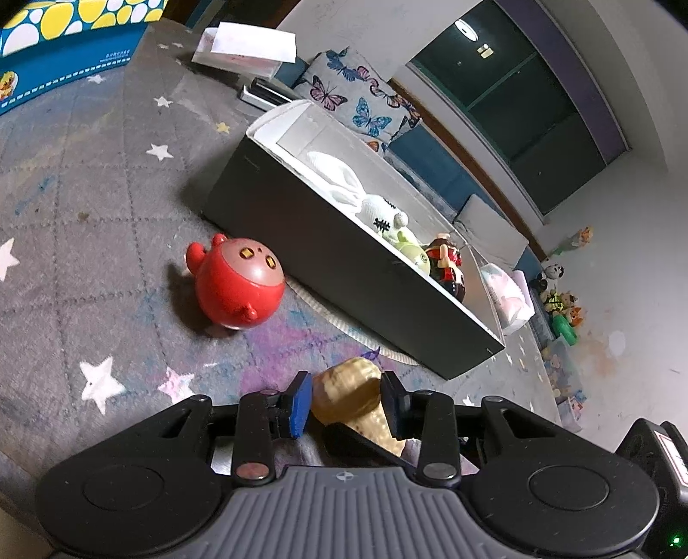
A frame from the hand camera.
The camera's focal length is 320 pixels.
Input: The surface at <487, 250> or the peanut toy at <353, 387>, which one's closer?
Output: The peanut toy at <353, 387> is closest.
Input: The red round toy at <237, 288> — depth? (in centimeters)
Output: It's about 14.3 cm away.
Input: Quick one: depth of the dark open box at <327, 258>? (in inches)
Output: The camera is 8.7 in from the dark open box at <327, 258>.
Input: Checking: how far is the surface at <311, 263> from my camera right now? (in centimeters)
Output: Approximately 22.6 cm.
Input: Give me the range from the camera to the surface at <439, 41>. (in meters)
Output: It's roughly 1.839 m from the lens.
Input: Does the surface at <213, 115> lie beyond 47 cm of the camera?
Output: no
